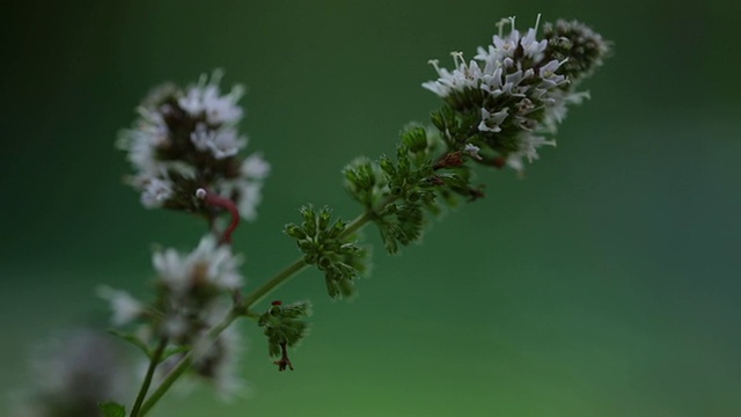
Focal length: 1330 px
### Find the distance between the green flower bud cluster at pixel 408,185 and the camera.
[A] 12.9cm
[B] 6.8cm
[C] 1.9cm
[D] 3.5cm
A

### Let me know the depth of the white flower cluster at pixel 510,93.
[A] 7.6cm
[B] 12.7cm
B

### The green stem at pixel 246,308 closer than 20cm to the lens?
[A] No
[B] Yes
B

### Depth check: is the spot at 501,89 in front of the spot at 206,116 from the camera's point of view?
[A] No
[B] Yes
B

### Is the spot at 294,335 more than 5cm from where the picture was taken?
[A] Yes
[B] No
A

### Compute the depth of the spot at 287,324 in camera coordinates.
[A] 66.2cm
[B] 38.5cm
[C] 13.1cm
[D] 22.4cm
C

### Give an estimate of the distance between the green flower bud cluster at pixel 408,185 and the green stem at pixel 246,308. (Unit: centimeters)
2.0cm.

